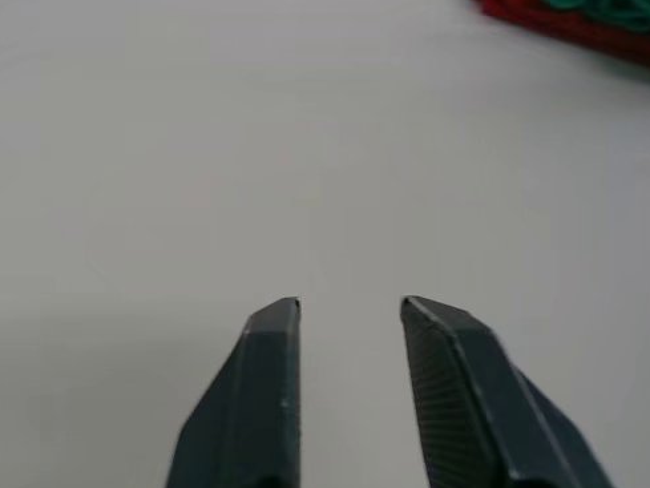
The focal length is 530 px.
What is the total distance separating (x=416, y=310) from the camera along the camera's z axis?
8.9cm

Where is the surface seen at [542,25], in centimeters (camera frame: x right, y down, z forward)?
(15.8, -15.9, 39.6)

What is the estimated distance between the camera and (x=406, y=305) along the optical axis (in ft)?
0.317

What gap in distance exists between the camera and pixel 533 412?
6.2cm

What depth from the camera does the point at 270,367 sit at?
6.8 cm

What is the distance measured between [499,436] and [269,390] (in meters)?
0.028

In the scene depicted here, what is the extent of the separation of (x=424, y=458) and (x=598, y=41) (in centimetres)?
38.9

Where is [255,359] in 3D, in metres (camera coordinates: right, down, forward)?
(-0.009, 0.016, 0.069)

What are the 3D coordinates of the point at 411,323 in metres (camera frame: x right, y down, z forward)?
(0.015, 0.014, 0.091)

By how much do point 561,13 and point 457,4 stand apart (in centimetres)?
7.4

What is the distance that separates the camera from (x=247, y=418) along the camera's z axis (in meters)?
0.061

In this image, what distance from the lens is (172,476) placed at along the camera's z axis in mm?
58

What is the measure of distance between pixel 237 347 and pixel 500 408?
3.5 centimetres

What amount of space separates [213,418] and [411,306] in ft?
0.136

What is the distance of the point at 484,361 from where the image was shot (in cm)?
6.9

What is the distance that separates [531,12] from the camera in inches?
15.44

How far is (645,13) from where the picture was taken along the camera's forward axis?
0.355 meters
